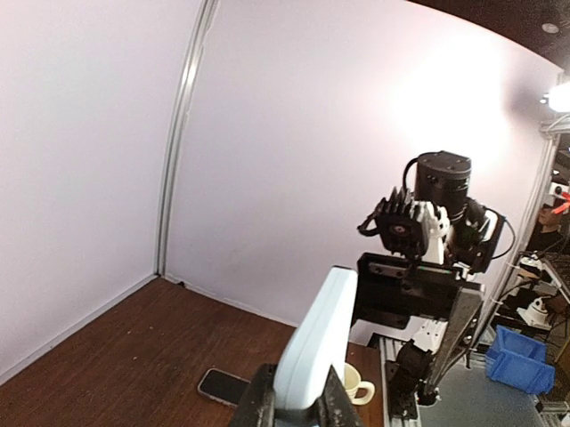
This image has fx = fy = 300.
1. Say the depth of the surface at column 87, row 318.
58.8 cm
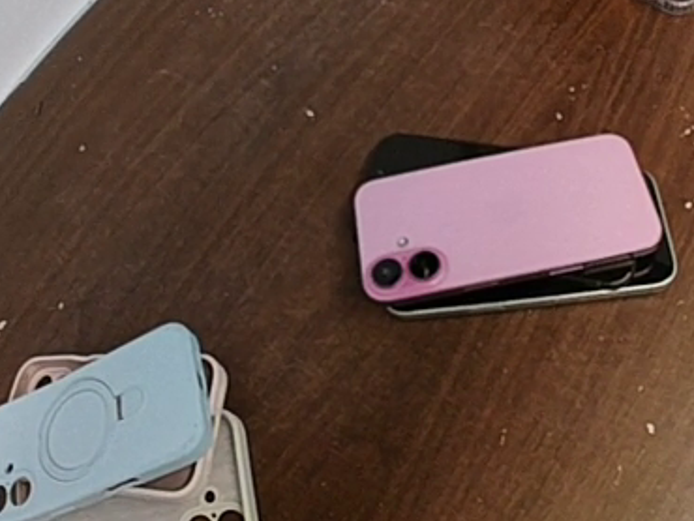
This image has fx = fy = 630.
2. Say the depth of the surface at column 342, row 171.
36.2 cm
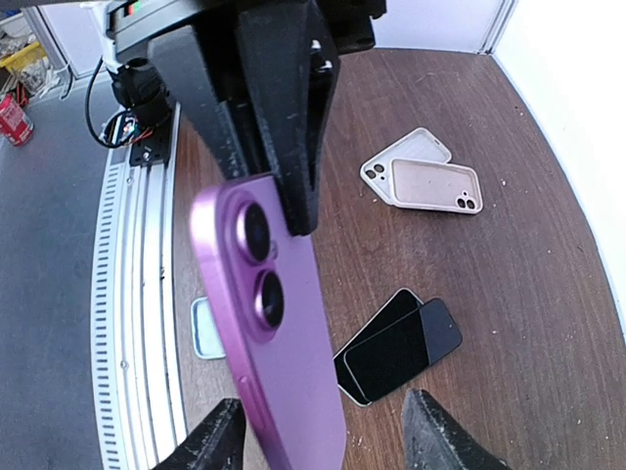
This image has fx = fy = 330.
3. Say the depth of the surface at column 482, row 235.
45.4 cm
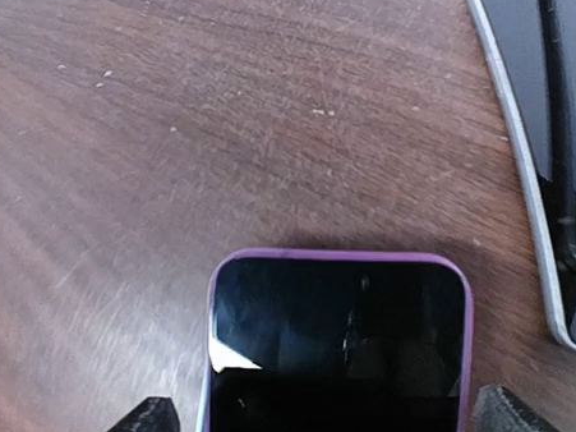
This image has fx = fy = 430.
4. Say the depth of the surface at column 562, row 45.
11.9 cm
